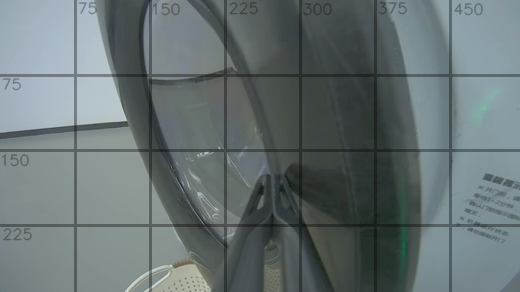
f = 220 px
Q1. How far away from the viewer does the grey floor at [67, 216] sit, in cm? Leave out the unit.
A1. 75.5

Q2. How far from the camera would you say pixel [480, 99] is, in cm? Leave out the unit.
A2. 9.5

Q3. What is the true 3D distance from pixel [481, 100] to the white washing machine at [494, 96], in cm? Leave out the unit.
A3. 0.5

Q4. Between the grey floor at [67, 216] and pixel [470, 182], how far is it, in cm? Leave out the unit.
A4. 104.3

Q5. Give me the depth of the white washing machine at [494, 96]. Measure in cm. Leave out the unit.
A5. 9.2

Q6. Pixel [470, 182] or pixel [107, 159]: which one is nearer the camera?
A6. pixel [470, 182]

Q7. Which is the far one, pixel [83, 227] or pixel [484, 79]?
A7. pixel [83, 227]

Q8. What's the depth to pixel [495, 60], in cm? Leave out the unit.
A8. 8.7

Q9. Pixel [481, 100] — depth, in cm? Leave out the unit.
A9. 9.5

